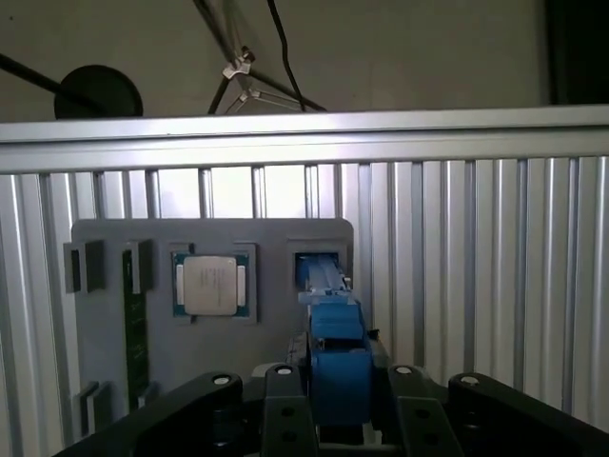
The white-topped chip module near (x=211, y=286) lies at roughly 26.4 cm from the camera.
The camera's distance to the green memory stick near (x=136, y=334) is greater than its distance to the blue bracket near (x=338, y=357) by 14.4 cm.
The estimated depth of the spot at (x=495, y=328) from the camera is 29.1 cm.
